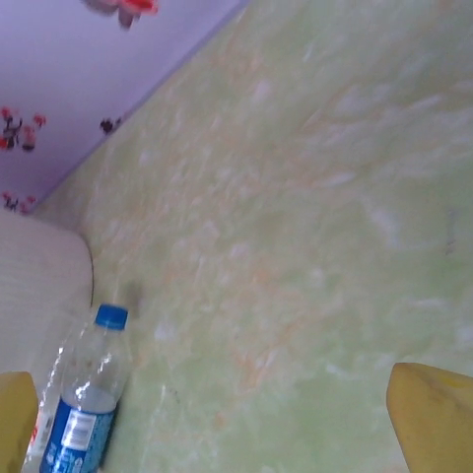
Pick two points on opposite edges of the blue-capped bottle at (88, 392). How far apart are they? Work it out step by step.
Physical span ~ 5.7 cm
Edges: (62, 384), (117, 401)
Span in pixels = sqrt((117 - 62)**2 + (401 - 384)**2) = 58 px
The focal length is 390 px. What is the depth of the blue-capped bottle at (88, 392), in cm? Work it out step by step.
Depth = focal length * physical span / span in pixels = 390 * 5.7 / 58 = 38.3 cm
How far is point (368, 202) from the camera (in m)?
0.25
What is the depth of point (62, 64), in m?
0.49
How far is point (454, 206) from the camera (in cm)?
21.4
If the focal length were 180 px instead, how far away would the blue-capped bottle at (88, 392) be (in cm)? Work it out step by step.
Depth = focal length * physical span / span in pixels = 180 * 5.7 / 58 = 17.7 cm
